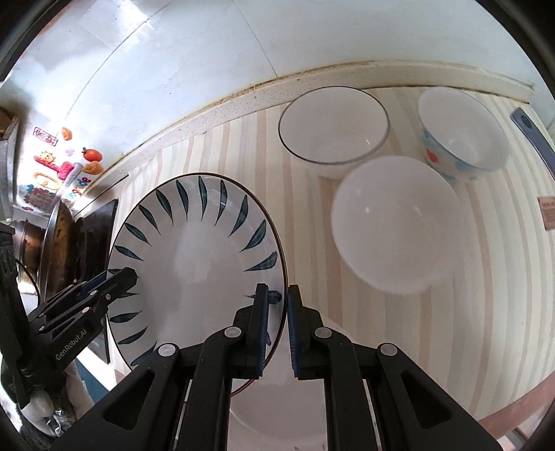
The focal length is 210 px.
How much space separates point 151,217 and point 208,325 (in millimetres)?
108

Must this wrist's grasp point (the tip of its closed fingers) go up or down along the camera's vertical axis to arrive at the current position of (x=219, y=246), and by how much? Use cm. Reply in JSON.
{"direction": "up", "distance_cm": 2.8}

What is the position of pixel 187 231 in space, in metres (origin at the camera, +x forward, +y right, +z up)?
(0.171, -0.076, 0.003)

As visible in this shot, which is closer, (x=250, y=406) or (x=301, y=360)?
(x=301, y=360)

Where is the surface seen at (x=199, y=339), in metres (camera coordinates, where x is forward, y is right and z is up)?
(0.153, -0.063, -0.086)

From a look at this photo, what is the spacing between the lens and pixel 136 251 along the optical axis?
0.172m

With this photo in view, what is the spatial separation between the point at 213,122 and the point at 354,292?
0.324 meters

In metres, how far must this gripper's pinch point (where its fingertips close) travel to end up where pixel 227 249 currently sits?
0.054

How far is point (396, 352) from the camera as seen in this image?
6.1cm

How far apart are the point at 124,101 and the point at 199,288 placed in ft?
1.088

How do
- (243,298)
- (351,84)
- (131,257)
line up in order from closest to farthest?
(243,298) → (131,257) → (351,84)

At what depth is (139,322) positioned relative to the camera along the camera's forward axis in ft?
0.530

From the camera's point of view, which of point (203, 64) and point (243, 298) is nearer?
point (243, 298)

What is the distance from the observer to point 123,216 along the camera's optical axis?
0.375 meters

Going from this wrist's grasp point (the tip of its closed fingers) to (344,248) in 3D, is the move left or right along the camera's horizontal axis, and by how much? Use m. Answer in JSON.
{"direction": "right", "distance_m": 0.050}

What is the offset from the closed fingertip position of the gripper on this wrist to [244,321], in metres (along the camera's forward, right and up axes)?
(-0.040, -0.016, -0.002)

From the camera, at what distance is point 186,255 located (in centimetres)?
17.1

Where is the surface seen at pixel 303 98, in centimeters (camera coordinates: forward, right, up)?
(19.9, 3.0, 15.1)

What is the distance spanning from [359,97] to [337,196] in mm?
122

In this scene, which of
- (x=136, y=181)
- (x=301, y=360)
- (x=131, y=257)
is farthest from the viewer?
(x=136, y=181)

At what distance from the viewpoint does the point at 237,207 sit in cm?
15.2

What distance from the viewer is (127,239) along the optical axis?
0.548ft

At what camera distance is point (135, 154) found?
35.5 centimetres

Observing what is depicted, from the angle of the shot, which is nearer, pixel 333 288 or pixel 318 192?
pixel 333 288

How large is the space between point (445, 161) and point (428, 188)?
0.154 ft

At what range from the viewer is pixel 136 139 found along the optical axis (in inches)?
12.95

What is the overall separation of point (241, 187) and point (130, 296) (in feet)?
0.497
